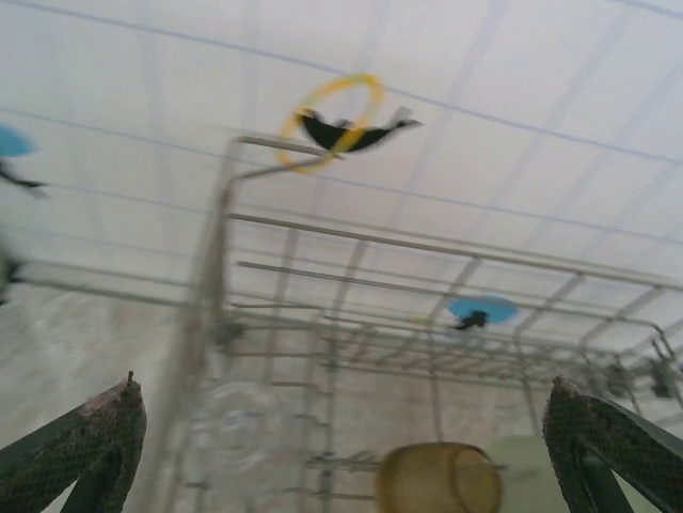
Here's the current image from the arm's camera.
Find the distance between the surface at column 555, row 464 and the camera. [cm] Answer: 9.2
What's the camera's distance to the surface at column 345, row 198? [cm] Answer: 38.8
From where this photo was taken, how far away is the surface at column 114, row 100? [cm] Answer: 31.9
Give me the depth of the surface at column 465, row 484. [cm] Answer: 29.1
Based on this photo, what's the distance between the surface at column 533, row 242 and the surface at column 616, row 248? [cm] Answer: 8.7
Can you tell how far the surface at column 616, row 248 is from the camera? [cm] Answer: 42.4
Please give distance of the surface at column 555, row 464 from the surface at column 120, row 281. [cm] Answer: 49.7
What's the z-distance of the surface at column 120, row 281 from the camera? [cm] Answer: 48.4
